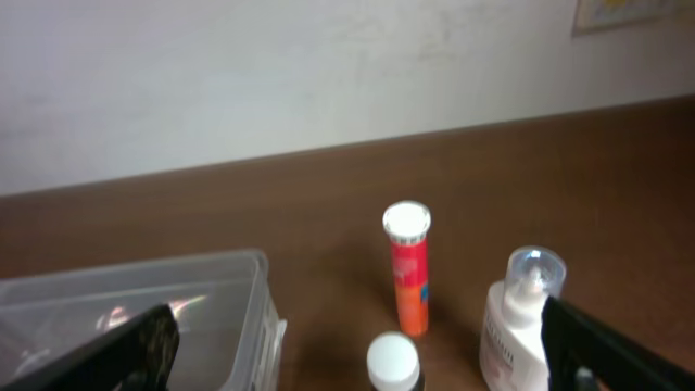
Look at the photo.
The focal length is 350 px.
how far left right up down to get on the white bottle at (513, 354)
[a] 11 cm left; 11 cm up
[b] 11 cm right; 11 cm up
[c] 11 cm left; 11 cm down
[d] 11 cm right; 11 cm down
[d]
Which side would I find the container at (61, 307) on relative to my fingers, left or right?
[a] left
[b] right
[a]
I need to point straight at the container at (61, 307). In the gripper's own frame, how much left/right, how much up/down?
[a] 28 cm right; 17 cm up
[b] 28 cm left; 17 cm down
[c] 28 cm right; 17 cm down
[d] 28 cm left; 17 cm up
[b]
